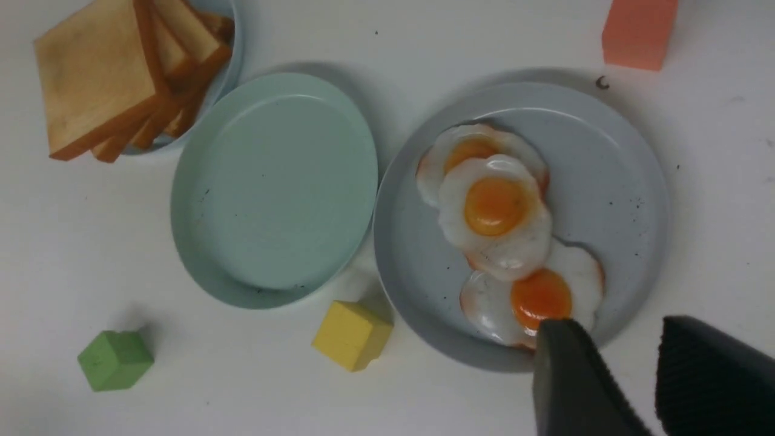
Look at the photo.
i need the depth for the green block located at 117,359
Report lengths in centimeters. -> I'd say 42.9 cm.
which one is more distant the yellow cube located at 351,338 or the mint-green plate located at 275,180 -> The mint-green plate, by depth.
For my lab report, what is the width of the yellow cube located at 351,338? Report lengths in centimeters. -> Maybe 4.5 cm.
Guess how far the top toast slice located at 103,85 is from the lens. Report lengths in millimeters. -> Depth: 441 mm.
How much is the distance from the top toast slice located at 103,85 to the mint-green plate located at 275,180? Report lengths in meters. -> Just about 0.156 m.
